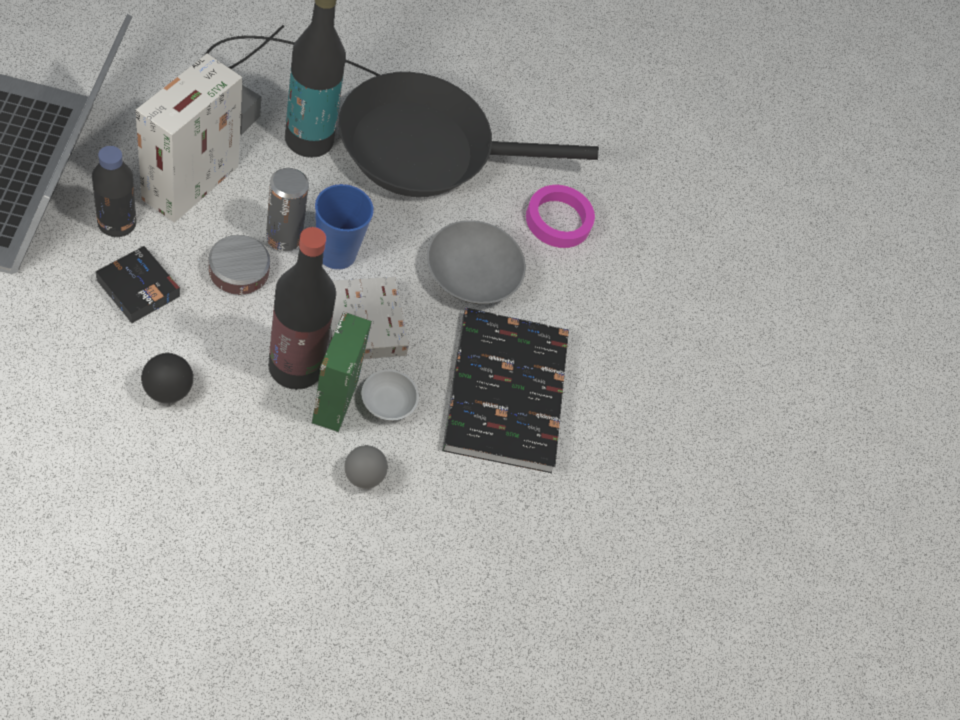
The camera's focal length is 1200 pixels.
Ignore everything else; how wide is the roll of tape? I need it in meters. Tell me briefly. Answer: Something like 0.10 metres.
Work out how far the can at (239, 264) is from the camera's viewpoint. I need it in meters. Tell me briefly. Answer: I'd say 1.68 metres.
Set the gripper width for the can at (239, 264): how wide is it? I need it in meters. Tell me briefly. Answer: About 0.08 metres across.
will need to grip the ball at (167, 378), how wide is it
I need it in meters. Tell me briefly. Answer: I'd say 0.07 metres.
